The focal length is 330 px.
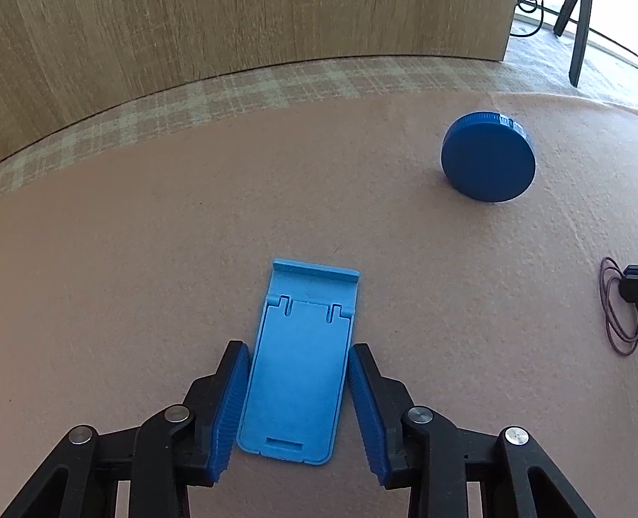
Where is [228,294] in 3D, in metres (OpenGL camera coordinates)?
(-0.038, -0.015, -0.136)

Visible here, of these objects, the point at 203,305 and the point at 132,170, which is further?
the point at 132,170

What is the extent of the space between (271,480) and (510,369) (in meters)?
0.113

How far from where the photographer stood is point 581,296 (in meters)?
0.145

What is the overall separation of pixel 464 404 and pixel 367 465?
48mm

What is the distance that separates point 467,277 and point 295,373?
9.0 cm

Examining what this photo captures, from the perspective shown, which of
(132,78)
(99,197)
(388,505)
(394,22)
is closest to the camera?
(388,505)

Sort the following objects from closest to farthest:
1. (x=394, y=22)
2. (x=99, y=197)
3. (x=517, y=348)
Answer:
(x=517, y=348)
(x=99, y=197)
(x=394, y=22)

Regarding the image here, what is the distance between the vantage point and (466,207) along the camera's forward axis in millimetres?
162

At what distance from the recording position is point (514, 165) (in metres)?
0.136

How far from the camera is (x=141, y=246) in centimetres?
14.3

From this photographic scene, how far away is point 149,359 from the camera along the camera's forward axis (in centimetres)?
12.1

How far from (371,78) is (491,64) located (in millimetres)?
139

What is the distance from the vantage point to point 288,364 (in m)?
0.119

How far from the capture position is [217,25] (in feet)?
0.550

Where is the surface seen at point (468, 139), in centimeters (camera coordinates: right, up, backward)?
(7.1, 5.6, -13.8)

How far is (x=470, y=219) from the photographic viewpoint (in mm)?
159

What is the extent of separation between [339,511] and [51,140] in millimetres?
286

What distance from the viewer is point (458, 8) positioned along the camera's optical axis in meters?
0.193

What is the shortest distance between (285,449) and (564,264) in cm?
17.3

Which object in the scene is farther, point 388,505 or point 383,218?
point 383,218

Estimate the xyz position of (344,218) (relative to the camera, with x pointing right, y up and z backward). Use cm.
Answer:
(1.2, 1.9, -15.5)

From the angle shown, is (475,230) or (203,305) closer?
(203,305)
